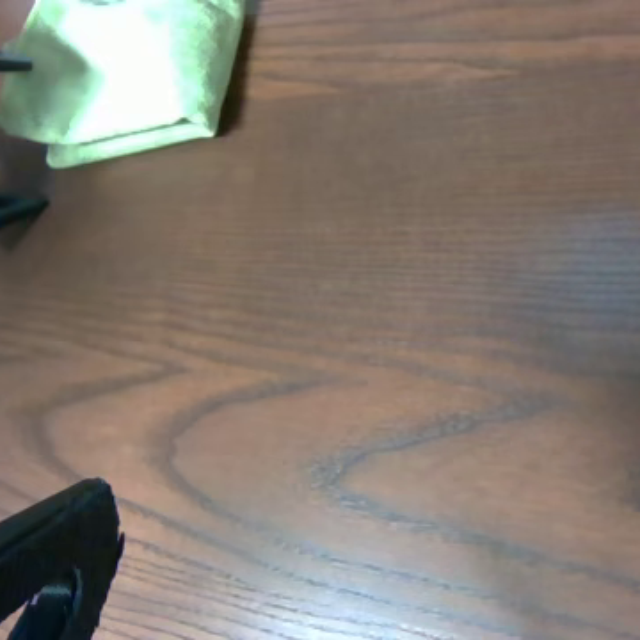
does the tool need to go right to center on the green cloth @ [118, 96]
No.
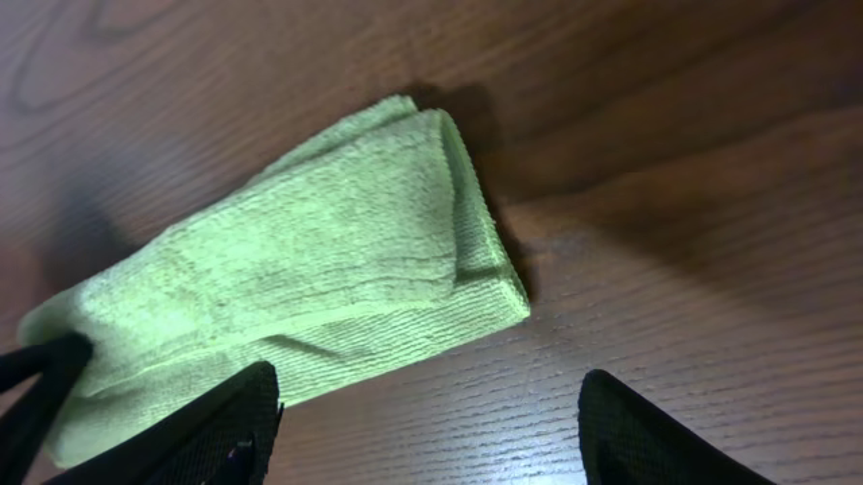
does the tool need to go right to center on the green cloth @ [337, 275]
No.
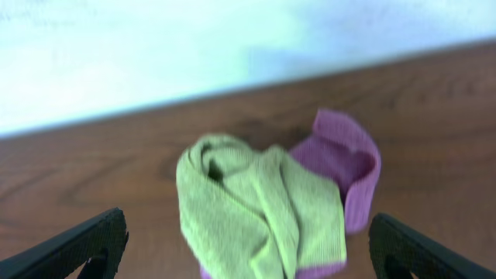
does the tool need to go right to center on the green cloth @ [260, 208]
Yes.
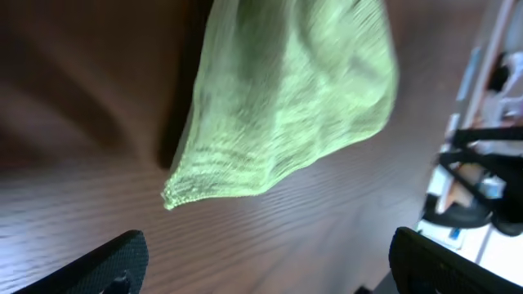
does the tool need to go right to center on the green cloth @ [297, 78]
Yes.
